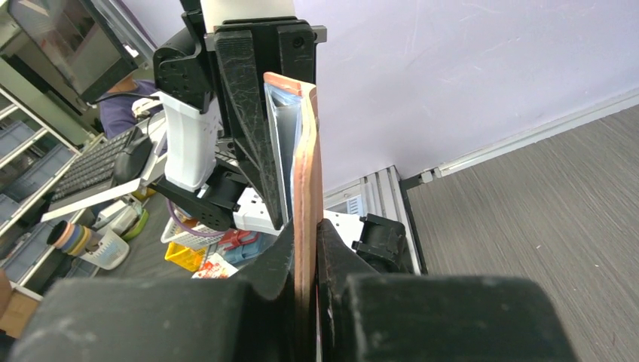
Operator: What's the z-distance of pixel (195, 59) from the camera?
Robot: 28.3 centimetres
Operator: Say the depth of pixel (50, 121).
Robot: 351.3 centimetres
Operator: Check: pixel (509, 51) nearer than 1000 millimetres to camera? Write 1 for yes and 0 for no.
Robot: 1
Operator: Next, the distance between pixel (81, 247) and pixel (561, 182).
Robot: 356.0 centimetres
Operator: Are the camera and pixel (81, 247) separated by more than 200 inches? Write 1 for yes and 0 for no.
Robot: 0
